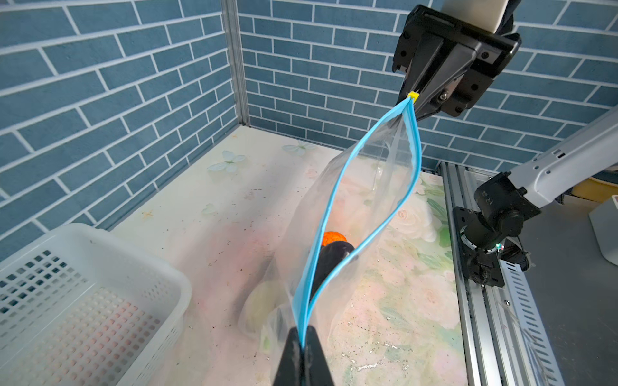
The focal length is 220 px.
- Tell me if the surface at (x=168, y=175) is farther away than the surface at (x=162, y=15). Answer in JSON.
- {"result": true}
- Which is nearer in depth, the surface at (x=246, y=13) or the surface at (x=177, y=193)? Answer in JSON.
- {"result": "surface at (x=177, y=193)"}
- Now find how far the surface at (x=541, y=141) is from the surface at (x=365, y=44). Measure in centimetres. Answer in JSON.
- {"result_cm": 54.3}
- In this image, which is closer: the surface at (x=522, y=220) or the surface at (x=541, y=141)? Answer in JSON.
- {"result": "surface at (x=522, y=220)"}
